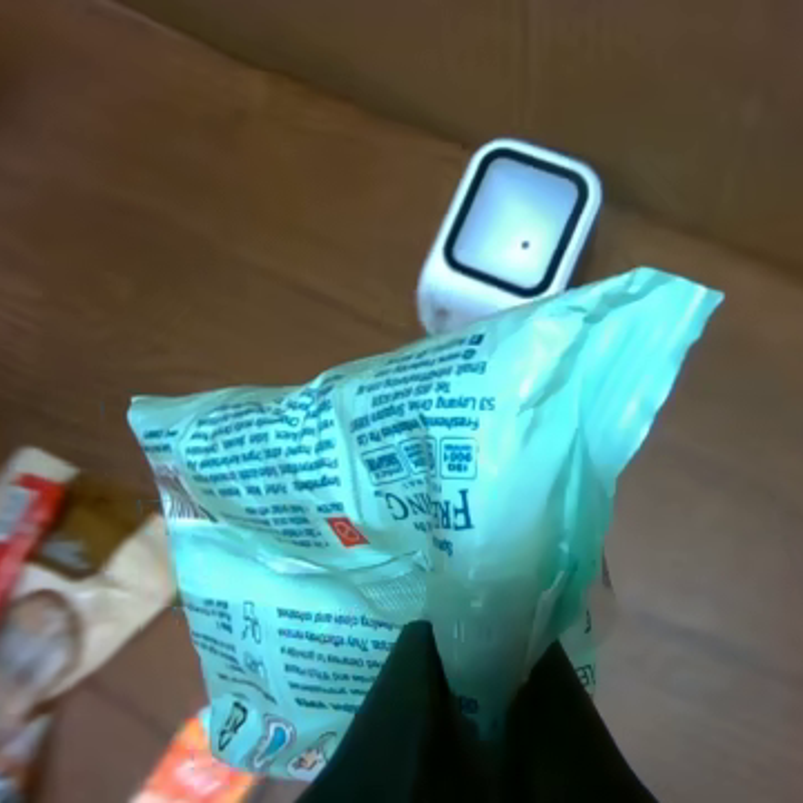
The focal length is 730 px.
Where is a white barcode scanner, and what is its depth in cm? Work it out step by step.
Location: (520, 219)
Opposite edges: (445, 221), (570, 274)
Size in the image = sqrt((570 - 445)^2 + (274 - 221)^2) = 136 px
True size: about 8.7 cm
Distance = focal length * true size / size in the image = 730 * 8.7 / 136 = 46.7 cm
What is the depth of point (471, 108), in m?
0.54
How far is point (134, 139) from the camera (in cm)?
59.4
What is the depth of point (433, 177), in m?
0.56
